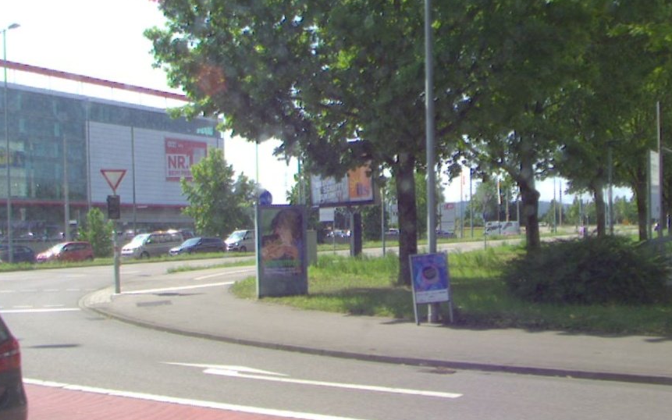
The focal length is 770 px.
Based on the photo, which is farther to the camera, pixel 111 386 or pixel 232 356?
pixel 232 356

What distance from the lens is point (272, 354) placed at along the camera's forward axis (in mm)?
11960

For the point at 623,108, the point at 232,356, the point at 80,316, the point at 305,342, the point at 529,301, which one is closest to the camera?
the point at 232,356

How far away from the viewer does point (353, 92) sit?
68.6 feet

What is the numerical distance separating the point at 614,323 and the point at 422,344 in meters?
3.44

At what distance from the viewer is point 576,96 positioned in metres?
32.0

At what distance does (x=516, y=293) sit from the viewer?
17.6 meters

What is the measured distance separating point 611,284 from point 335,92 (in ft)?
31.8

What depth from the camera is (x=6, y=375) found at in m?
4.93

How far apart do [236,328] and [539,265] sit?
21.9 feet

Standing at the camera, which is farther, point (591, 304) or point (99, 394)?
point (591, 304)

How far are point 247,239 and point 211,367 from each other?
5144cm

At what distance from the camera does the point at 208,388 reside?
353 inches

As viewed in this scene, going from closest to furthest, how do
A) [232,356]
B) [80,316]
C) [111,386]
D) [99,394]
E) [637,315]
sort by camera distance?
[99,394], [111,386], [232,356], [637,315], [80,316]

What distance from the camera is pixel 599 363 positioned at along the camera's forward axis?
10.1 meters

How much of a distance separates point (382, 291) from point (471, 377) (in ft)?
35.6

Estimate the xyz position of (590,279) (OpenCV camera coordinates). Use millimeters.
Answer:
(5204, 1362, 15564)

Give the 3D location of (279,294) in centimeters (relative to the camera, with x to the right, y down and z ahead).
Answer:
(-153, 217, 2039)

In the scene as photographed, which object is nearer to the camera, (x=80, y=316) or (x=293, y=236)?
(x=80, y=316)

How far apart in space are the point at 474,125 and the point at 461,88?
494 centimetres

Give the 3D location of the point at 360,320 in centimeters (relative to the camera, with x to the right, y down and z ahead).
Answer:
(48, 210, 1508)

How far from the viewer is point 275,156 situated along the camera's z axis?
2295 cm

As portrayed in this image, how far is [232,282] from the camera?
25966 millimetres
